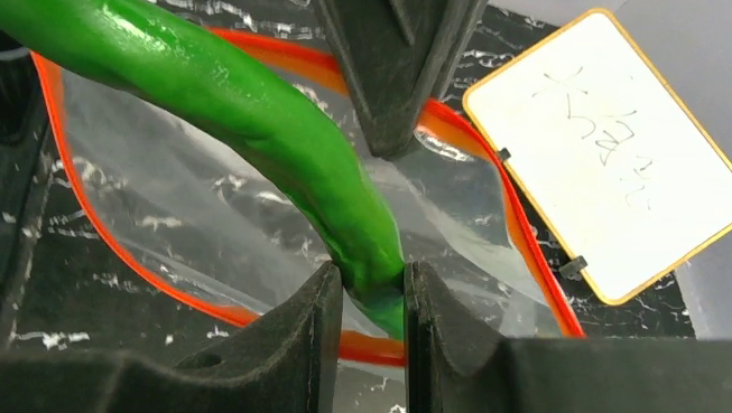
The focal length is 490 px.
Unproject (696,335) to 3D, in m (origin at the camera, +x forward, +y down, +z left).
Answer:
(0.575, 0.162, -0.416)

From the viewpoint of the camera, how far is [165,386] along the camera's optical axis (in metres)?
0.041

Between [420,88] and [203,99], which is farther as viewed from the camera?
[420,88]

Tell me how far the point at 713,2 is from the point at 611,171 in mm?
332

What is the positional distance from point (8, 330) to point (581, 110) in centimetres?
56.0

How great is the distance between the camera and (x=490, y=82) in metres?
0.561

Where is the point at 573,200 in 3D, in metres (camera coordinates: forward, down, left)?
(0.528, -0.006, -0.232)

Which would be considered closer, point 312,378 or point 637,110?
point 312,378

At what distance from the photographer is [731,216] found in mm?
495

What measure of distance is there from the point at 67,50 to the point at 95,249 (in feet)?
1.137

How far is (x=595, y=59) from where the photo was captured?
54.6 centimetres

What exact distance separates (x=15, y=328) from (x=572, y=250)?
49.8cm

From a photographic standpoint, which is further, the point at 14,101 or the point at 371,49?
the point at 14,101

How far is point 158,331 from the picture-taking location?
1.208 feet

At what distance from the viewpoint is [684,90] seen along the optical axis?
65.9 cm

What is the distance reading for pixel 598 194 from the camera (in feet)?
1.720

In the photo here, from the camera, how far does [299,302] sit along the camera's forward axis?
0.349 feet

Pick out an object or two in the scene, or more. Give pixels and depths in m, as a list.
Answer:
- green pepper [206, 75]: 0.087 m
